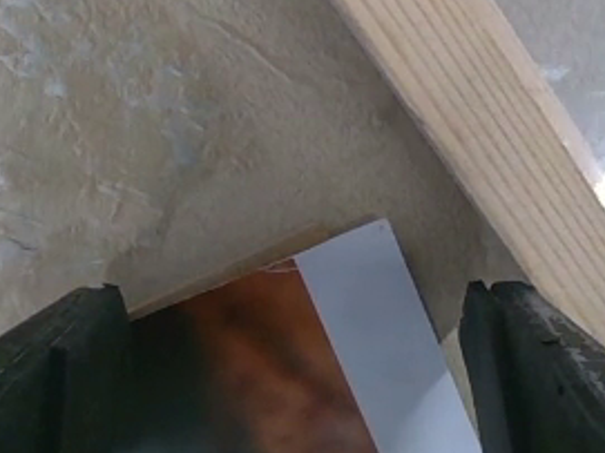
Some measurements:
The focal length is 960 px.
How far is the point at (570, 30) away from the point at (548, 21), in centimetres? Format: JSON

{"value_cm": 0.4}

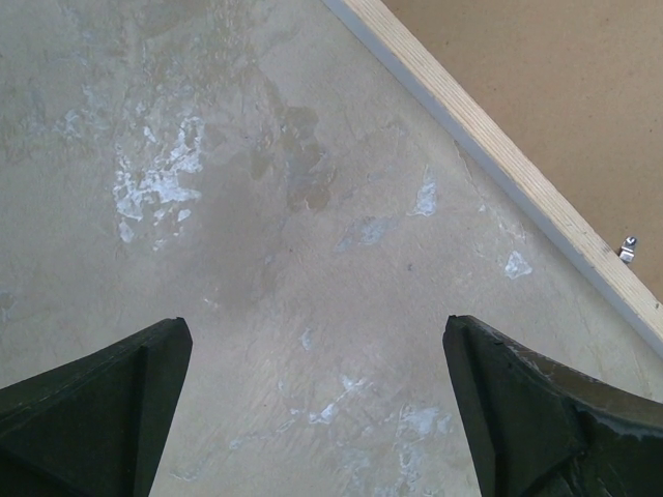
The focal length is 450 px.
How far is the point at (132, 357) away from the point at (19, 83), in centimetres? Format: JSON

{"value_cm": 20.3}

